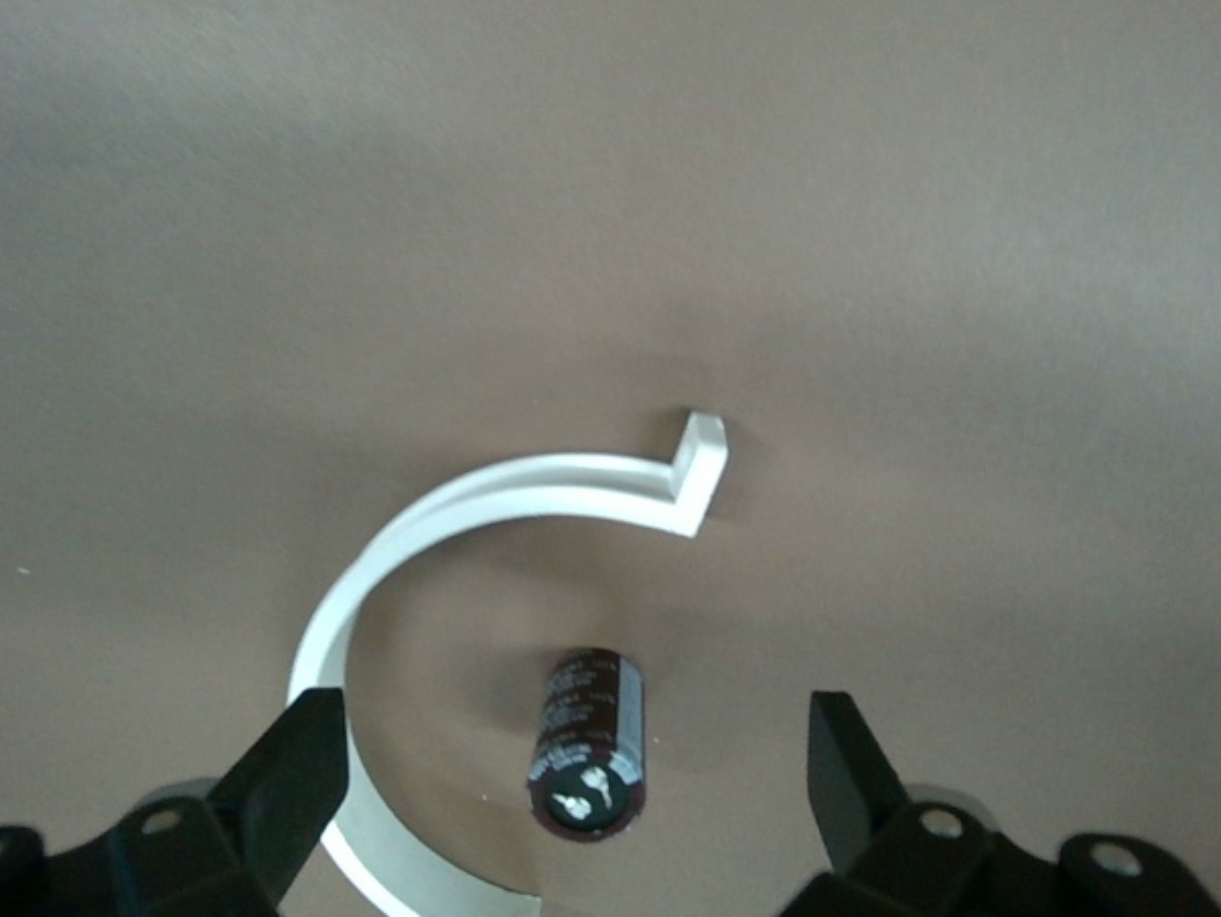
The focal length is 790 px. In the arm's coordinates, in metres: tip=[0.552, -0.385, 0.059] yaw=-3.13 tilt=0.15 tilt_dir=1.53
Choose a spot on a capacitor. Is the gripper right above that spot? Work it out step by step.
Capacitor: pixel (587, 784)
Spot straight below the gripper: (593, 600)
Offset right in the picture: about 0.001 m
Offset up in the picture: about -0.028 m
Picture right, in the arm's axes = (cos(yaw), sin(yaw)) = (cos(-3.13), sin(-3.13)) = (-1.000, -0.012)
Picture up, in the arm's axes = (-sin(yaw), cos(yaw)) = (0.012, -1.000)
Move = offset right * picture right + offset up * picture up = 0.001 * (-1.000, -0.012) + (-0.028) * (0.012, -1.000) = (-0.001, 0.028) m
Goal = tip + move = (0.552, -0.385) + (-0.001, 0.028) = (0.551, -0.357) m
Distance to move = sqrt((-0.001)^2 + 0.028^2) = 0.028 m
Lined up (within 0.02 m)? 0.028 >= 0.02, so no
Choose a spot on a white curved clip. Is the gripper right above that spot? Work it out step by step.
White curved clip: pixel (398, 871)
Spot straight below the gripper: (593, 600)
Offset right in the picture: about -0.060 m
Offset up in the picture: about -0.083 m
Picture right, in the arm's axes = (cos(yaw), sin(yaw)) = (cos(-3.13), sin(-3.13)) = (-1.000, -0.012)
Picture up, in the arm's axes = (-sin(yaw), cos(yaw)) = (0.012, -1.000)
Move = offset right * picture right + offset up * picture up = -0.060 * (-1.000, -0.012) + (-0.083) * (0.012, -1.000) = (0.059, 0.084) m
Goal = tip + move = (0.552, -0.385) + (0.059, 0.084) = (0.611, -0.301) m
Distance to move = sqrt(0.059^2 + 0.084^2) = 0.103 m
Lined up (within 0.02 m)? 0.103 >= 0.02, so no
